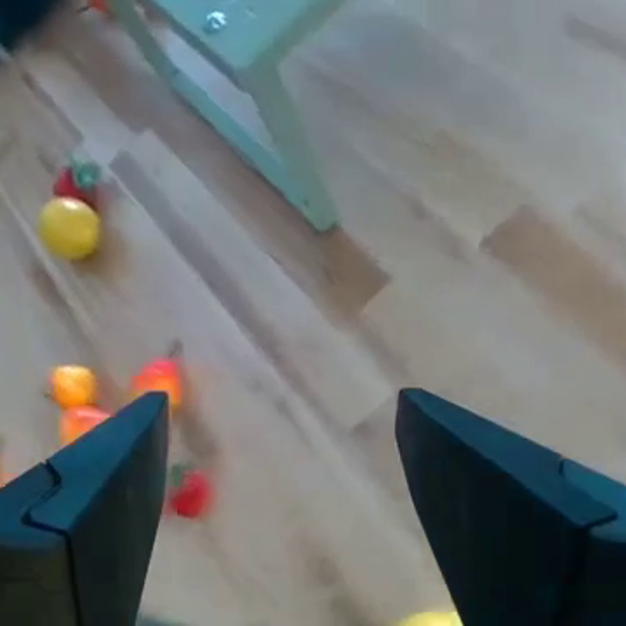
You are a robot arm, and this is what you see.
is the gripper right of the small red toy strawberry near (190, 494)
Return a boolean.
true

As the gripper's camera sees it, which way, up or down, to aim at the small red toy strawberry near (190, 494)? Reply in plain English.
To line up on the small red toy strawberry near (190, 494), the camera view shows the gripper should go down.

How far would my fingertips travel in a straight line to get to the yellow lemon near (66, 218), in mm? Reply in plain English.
From the fingertips, the distance to the yellow lemon near (66, 218) comes to 325 millimeters.

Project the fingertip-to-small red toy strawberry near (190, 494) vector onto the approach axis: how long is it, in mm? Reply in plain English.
The forward offset of the small red toy strawberry near (190, 494) from the gripper's fingertips along the gripper's axis is 168 millimeters.

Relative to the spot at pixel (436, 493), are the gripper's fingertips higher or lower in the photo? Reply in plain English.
The gripper's fingertips are higher in the photo.

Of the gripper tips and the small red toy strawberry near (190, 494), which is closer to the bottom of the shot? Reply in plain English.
The small red toy strawberry near (190, 494) is nearer the bottom of the shot than the gripper tips.

